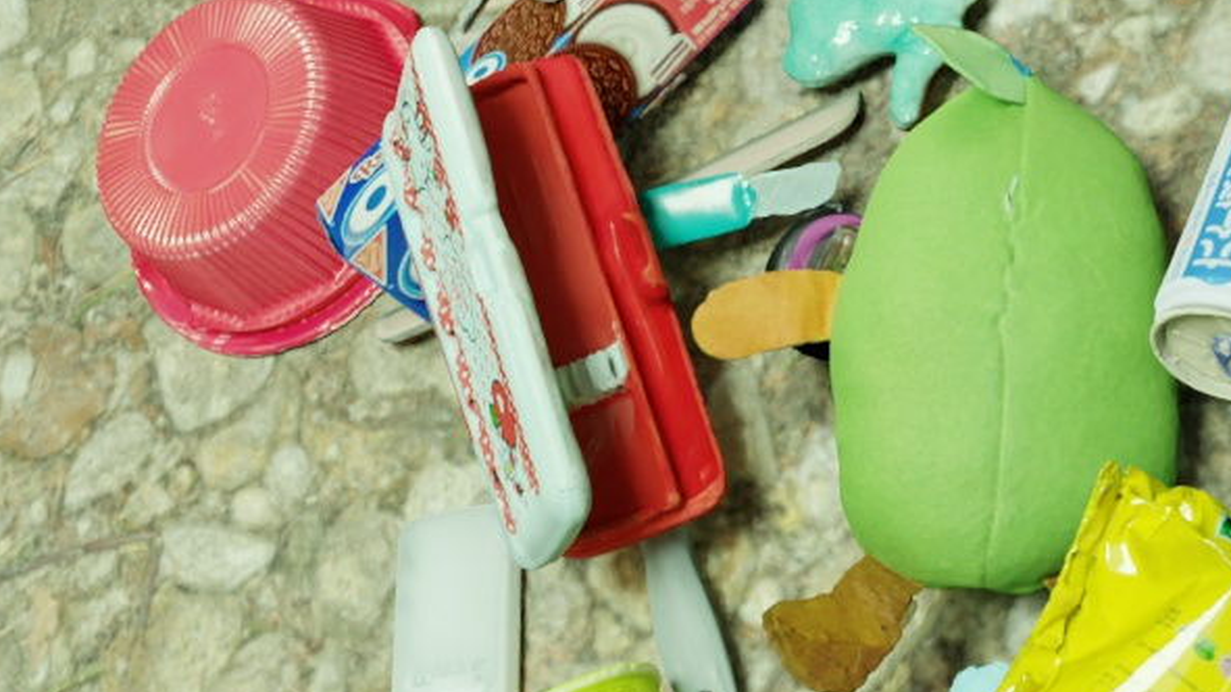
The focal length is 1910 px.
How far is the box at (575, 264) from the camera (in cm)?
71.6
